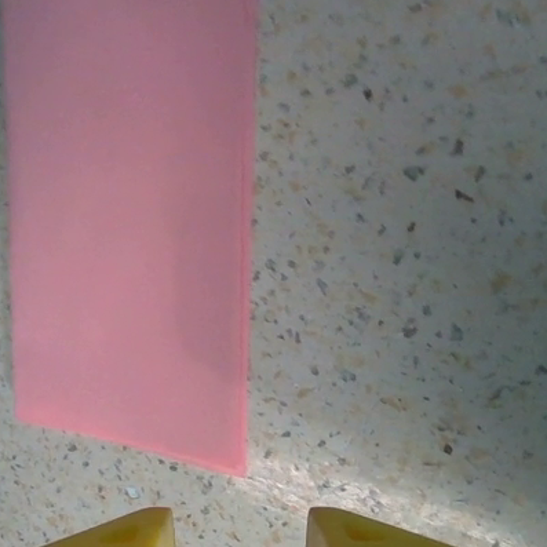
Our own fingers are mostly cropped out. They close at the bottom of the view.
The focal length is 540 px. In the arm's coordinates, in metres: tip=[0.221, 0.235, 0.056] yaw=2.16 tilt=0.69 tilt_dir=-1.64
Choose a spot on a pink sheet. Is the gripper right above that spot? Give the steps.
Pink sheet: at (130, 91)
Where the gripper would land: (345, 465)
Gap right in the picture ≈ -0.066 m
Gap up in the picture ≈ 0.104 m
Picture right, in the arm's axes = (cos(yaw), sin(yaw)) = (cos(2.16), sin(2.16)) = (-0.556, 0.831)
Picture up, in the arm's axes = (-sin(yaw), cos(yaw)) = (-0.831, -0.556)
Move = gap right × picture right + gap up × picture up = -0.066 × (-0.556, 0.831) + 0.104 × (-0.831, -0.556) = (-0.050, -0.113) m
New position = tip + move = (0.221, 0.235) + (-0.050, -0.113) = (0.171, 0.122) m
Distance to move = √((-0.050)² + (-0.113)²) = 0.124 m
Lined up (within 0.02 m)? 0.124 ≥ 0.02, so no
